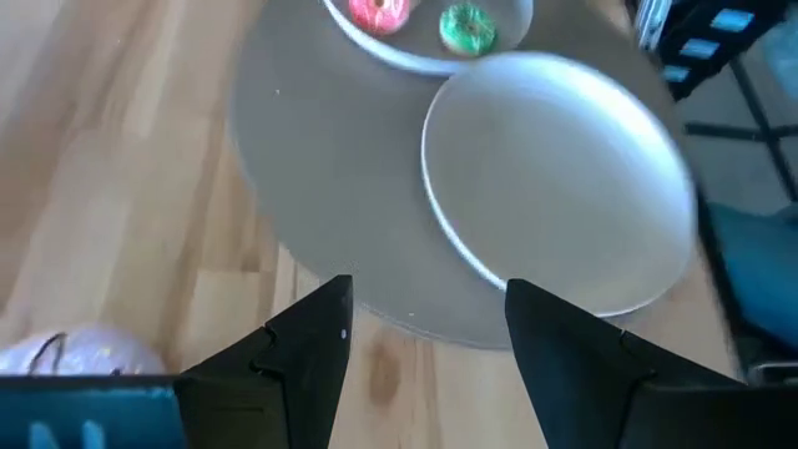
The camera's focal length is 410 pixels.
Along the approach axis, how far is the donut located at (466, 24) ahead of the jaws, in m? 0.285
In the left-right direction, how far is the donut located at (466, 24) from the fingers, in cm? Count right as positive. 4.4
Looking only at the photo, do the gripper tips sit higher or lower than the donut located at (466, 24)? lower
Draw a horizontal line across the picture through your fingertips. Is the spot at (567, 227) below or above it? above
